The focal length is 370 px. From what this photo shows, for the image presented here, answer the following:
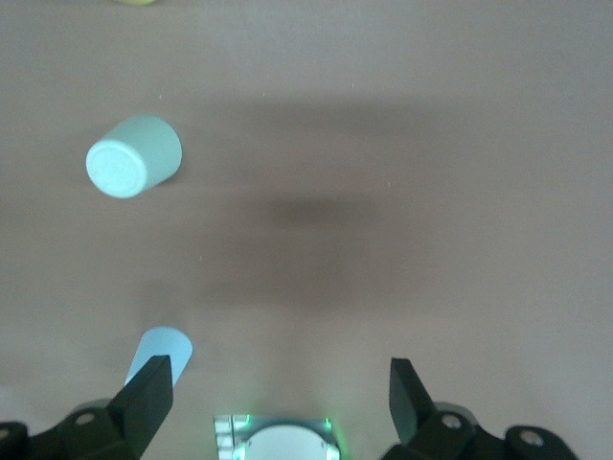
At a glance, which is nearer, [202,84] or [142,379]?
[142,379]

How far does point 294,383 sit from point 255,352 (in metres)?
0.088

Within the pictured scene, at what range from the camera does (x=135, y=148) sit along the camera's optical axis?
1.118 ft

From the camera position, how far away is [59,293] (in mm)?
499

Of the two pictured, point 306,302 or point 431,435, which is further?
point 306,302

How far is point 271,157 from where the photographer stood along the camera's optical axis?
419mm

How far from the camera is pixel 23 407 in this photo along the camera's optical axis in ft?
1.957

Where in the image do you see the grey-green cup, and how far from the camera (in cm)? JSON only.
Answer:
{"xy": [132, 156], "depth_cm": 33.4}

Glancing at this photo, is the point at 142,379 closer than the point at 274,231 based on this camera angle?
Yes

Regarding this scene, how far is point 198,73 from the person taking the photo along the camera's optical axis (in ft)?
1.246

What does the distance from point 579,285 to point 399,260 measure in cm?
25.3

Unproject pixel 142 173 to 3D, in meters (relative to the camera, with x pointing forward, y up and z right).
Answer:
(0.343, 0.053, -0.155)

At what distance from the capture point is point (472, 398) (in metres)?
0.595

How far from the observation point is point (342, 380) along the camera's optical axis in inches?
22.64

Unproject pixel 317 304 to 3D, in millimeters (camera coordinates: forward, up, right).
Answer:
(509, -100, 12)

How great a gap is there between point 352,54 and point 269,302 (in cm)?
32.2

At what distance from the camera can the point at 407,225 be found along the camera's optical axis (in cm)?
45.6

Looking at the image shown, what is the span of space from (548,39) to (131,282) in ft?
1.822

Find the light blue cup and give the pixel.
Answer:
(161, 350)
